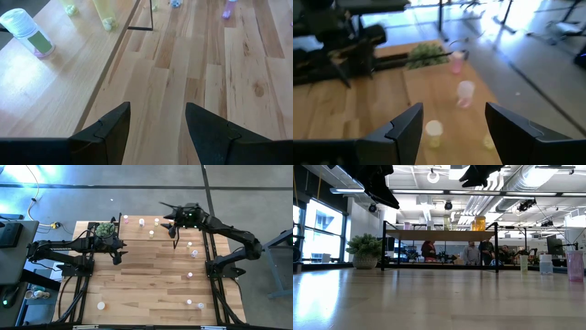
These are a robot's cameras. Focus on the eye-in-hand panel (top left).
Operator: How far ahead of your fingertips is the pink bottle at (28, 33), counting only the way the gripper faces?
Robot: 10.6 centimetres.
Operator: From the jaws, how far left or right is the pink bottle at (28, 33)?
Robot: Left by 16.7 centimetres.
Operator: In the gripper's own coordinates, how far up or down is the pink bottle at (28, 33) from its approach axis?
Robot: Up by 5.1 centimetres.
